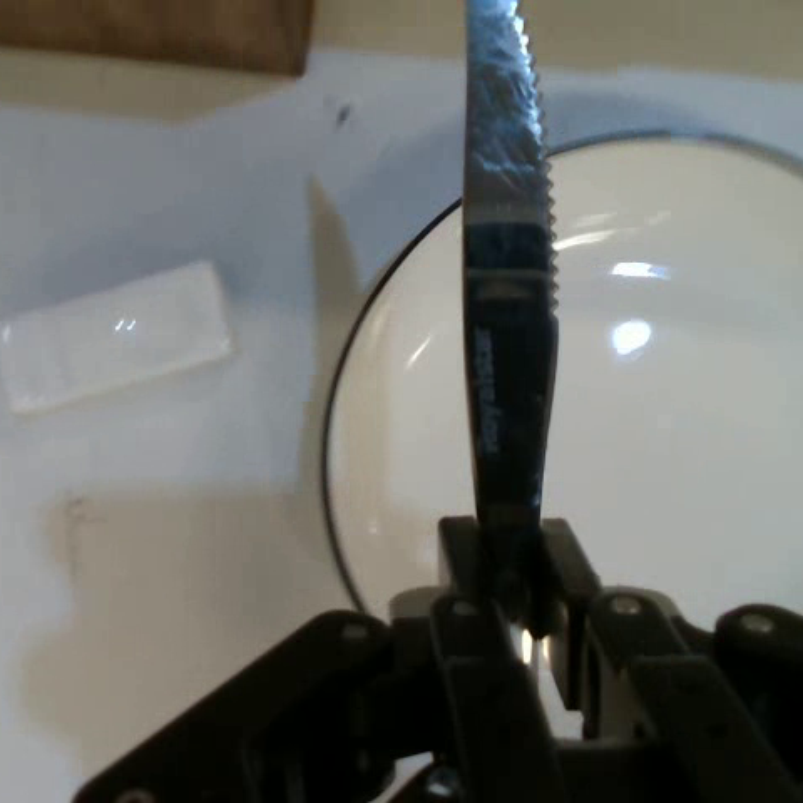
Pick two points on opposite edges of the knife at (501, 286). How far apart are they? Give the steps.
True size ≈ 1.4 cm
Endpoints: (463, 287), (553, 285)
Size in pixels = √((553 - 463)² + (287 - 285)²) = 90 px
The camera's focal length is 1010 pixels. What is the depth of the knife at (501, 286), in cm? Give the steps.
Distance = focal length · true size / size in pixels = 1010 · 1.4 / 90 = 15.7 cm
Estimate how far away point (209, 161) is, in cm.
32.9
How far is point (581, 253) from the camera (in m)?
0.313
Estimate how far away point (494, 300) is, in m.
0.161
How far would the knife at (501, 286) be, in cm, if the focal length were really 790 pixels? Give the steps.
Distance = focal length · true size / size in pixels = 790 · 1.4 / 90 = 12.3 cm
